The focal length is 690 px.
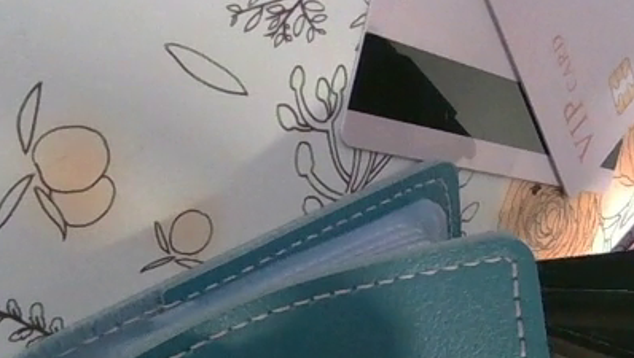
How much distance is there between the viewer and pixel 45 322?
9.0 cm

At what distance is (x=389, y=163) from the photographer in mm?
120

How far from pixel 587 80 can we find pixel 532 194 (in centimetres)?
2.8

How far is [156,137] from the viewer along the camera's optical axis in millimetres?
93

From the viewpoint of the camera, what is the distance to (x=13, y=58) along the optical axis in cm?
8.0

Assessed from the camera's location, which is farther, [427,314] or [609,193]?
[609,193]

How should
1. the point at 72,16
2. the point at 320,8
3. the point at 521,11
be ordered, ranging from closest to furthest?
the point at 72,16
the point at 320,8
the point at 521,11

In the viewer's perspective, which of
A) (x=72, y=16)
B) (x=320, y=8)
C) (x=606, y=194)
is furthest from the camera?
(x=606, y=194)

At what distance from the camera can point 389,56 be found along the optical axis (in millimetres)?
113

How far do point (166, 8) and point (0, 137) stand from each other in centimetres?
2.6

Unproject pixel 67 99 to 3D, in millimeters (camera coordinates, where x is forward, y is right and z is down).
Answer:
(85, -30, -10)

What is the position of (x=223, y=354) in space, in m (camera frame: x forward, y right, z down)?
(0.087, -0.012, 0.022)

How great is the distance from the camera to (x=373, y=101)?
0.372 ft

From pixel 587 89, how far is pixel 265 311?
0.312 ft

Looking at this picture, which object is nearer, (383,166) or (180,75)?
(180,75)

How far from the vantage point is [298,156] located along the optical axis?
0.354 feet

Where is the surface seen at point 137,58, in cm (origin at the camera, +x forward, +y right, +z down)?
(8.9, -2.3, -1.6)

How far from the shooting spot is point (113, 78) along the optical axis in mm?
88

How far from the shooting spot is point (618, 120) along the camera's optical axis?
0.16 m

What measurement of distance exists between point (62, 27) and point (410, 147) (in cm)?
6.2

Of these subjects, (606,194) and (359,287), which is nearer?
(359,287)

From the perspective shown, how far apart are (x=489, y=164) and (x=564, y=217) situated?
0.109 feet

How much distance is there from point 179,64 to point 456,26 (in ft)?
0.17
